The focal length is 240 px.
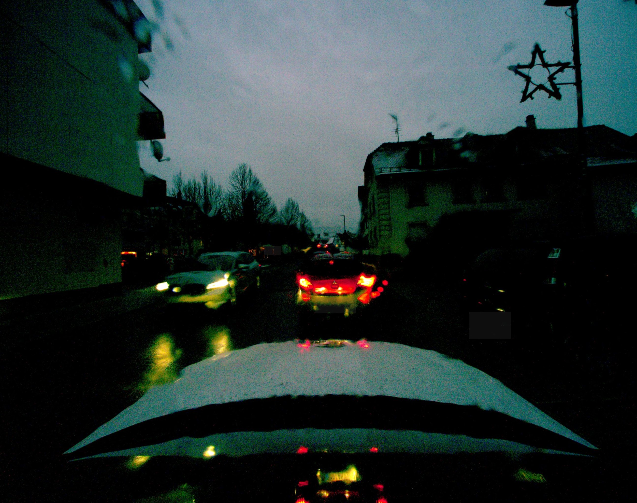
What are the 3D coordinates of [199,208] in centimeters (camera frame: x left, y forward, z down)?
(656, 1272, -217)

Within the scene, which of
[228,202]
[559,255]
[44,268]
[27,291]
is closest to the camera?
[559,255]

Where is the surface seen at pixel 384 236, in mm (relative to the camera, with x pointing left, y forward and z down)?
(-4326, 16642, -964)

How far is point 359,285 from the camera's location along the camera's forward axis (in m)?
4.98

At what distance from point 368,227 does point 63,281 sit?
23465 millimetres

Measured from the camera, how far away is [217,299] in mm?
6369

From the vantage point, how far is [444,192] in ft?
53.4

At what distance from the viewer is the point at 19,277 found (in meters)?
5.95

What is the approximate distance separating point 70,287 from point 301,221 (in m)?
40.1

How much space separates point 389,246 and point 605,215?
41.0 ft

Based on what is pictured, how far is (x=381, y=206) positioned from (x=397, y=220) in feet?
4.84

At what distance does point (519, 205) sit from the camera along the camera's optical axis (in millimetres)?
15899

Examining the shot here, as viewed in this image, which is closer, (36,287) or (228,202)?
(36,287)

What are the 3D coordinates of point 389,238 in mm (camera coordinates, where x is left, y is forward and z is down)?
(-4654, 16581, -806)

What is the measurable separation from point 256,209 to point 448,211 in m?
24.4

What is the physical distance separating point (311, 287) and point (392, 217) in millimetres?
12941

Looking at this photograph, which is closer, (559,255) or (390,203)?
(559,255)

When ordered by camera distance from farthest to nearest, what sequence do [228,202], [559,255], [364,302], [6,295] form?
1. [228,202]
2. [6,295]
3. [364,302]
4. [559,255]

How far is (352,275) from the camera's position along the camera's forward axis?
5021 millimetres

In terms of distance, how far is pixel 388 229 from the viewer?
16.6 meters

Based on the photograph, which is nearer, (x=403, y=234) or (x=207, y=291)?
(x=207, y=291)

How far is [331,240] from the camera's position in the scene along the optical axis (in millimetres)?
63354

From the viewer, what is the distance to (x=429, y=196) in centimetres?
1638
